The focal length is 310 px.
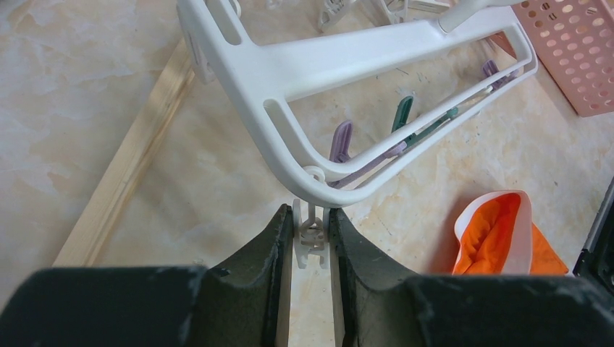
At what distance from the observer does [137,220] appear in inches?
8.13

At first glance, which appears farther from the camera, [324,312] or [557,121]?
[557,121]

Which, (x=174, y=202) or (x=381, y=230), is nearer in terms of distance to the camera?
(x=174, y=202)

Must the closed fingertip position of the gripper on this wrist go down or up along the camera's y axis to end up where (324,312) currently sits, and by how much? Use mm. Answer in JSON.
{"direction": "down", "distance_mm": 93}

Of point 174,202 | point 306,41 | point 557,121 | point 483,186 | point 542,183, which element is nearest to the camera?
point 306,41

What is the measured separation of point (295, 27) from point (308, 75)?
0.493ft

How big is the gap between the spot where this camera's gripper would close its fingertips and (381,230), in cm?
14.8

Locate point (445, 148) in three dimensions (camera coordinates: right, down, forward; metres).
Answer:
(0.138, -0.026, 0.322)

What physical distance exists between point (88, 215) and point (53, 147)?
0.226ft

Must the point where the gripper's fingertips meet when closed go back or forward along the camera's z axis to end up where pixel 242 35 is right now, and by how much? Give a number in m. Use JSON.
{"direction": "back", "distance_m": 0.021}

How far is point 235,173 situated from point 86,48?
5.06 inches

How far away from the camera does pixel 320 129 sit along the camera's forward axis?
26.8 centimetres

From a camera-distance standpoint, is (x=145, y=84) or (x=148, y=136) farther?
(x=145, y=84)

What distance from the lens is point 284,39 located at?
10.44 inches

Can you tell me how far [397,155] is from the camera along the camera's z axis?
0.16m

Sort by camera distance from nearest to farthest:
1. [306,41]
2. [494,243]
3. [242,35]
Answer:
[242,35]
[306,41]
[494,243]

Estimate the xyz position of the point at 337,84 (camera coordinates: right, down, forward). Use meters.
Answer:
(0.013, -0.046, 0.162)

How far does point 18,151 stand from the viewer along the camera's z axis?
0.19m

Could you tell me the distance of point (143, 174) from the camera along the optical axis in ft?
0.69

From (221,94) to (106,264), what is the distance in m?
0.14

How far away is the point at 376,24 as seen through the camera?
12.10 inches

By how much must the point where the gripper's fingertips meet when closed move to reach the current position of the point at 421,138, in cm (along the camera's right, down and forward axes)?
(6.3, -3.9, 3.0)

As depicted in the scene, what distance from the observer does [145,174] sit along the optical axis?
0.21 meters

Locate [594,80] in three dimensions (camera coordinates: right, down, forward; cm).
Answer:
(34.7, -11.4, 38.1)

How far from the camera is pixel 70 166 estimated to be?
0.642ft

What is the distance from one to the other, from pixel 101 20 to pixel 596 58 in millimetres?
503

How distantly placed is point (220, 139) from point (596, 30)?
424mm
